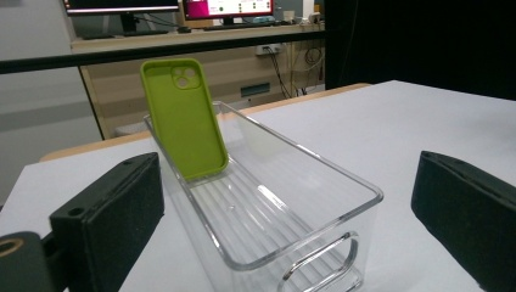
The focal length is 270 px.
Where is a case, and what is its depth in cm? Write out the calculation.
Pixel: (184, 119)
Opposite edges: (166, 59), (201, 177)
Size in pixels = sqrt((201 - 166)**2 + (177 - 59)**2) = 123 px
Actual size ~ 15.4 cm
Distance from the camera = focal length * actual size / size in pixels = 270 * 15.4 / 123 = 33.8 cm
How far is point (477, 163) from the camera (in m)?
0.316
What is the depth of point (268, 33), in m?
1.575
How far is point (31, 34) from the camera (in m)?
1.063
